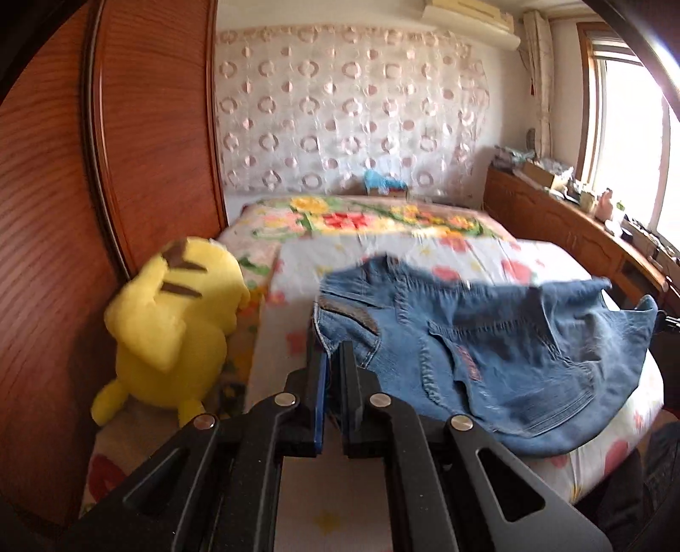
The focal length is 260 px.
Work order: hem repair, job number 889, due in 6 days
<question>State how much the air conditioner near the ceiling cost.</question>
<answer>I can't tell its price from the photo.</answer>
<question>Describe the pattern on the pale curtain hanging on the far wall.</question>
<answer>Rows of rings and round spots</answer>
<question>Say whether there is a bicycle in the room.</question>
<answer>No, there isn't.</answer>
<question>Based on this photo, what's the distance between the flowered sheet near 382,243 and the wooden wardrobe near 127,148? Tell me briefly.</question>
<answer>That's roughly 65.2 cm.</answer>
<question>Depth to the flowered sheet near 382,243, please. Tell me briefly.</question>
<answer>41.0 cm or so.</answer>
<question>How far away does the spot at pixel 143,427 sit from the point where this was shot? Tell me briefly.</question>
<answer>Around 33.3 cm.</answer>
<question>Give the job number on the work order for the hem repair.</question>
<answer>889</answer>
